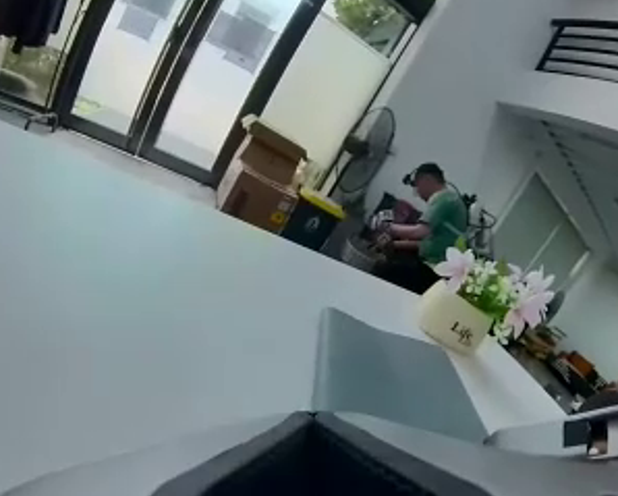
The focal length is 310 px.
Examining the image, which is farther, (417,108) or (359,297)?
(417,108)

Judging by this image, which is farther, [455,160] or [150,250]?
[455,160]

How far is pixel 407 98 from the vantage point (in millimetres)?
2785

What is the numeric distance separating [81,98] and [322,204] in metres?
2.319

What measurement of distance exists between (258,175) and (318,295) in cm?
203.7

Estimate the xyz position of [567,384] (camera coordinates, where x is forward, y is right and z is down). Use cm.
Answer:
(447.0, 472.7, 246.1)

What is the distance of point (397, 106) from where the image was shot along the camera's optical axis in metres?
2.795

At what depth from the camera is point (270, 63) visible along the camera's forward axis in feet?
8.520

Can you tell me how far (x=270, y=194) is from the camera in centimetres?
228.8

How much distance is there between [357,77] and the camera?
2.871 m

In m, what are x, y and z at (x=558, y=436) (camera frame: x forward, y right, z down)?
(0.154, 0.165, 0.123)

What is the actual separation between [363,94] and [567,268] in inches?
201.23

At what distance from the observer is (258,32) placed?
246.7 centimetres

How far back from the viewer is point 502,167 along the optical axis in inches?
134.88

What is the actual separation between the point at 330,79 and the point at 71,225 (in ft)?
10.012

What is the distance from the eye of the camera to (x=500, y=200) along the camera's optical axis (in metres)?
3.673

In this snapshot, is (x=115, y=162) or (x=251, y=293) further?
(x=115, y=162)
